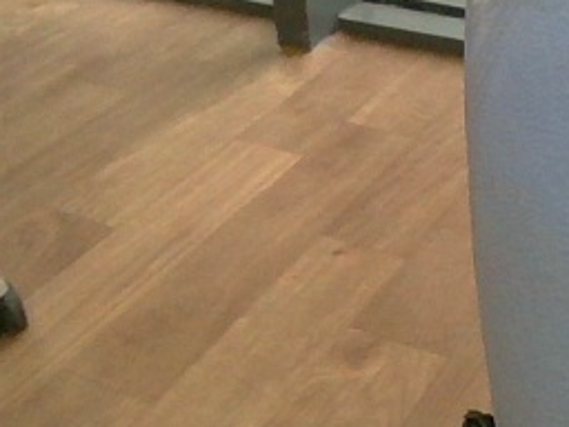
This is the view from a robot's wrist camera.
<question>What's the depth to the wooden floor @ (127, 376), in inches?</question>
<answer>33.6 in</answer>
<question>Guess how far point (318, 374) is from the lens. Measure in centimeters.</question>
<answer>81.8 cm</answer>
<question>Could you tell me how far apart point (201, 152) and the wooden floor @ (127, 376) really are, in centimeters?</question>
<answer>40.4 cm</answer>
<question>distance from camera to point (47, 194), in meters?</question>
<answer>1.134 m</answer>
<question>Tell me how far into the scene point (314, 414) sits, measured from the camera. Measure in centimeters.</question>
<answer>77.5 cm</answer>
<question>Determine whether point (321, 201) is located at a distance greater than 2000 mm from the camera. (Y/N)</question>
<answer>N</answer>
